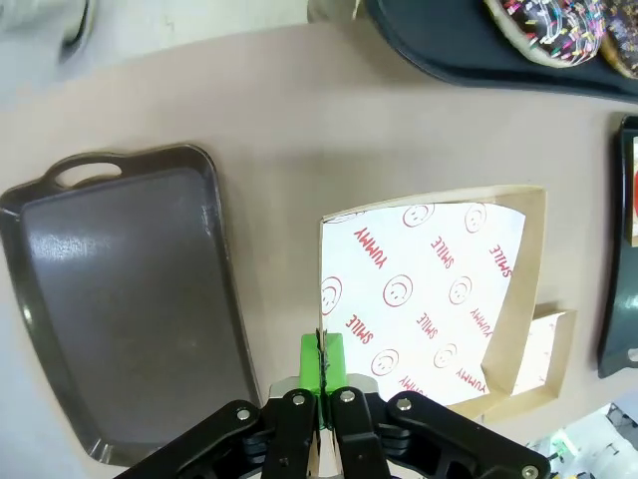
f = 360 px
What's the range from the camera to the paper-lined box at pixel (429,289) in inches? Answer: approximately 6.8 inches
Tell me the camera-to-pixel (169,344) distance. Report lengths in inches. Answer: approximately 14.5 inches
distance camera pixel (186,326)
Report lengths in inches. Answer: approximately 14.3 inches
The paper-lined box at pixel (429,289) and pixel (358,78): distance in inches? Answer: approximately 9.3 inches
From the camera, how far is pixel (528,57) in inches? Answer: approximately 11.7 inches
